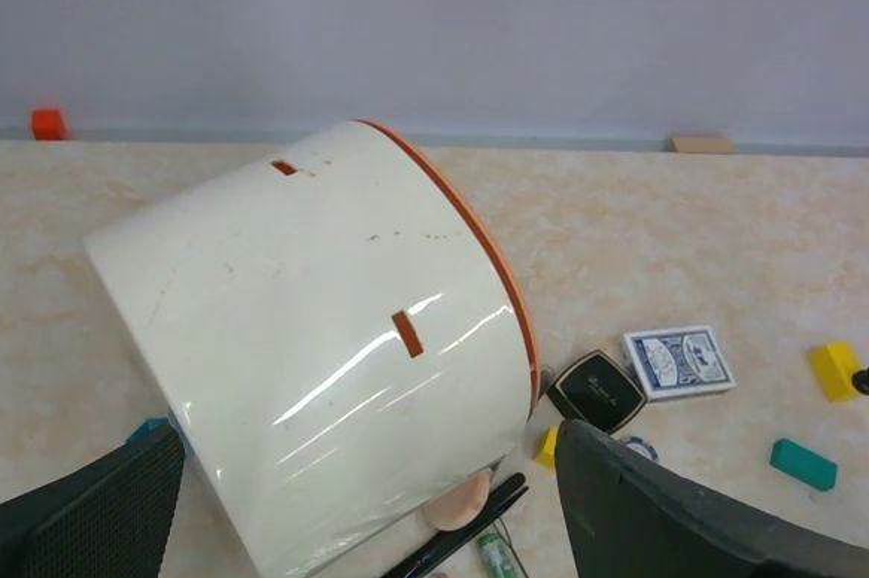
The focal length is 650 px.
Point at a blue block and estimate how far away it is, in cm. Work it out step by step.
Location: (793, 461)
Opposite edges: (772, 449), (836, 481)
Span in pixels = √((836 - 772)² + (481 - 449)²) = 72 px
True span ≈ 5.9 cm
Depth = focal length × true span / span in pixels = 650 × 5.9 / 72 = 53.3 cm
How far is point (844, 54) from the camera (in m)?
0.674
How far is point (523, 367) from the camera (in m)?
0.327
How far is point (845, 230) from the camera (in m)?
0.707
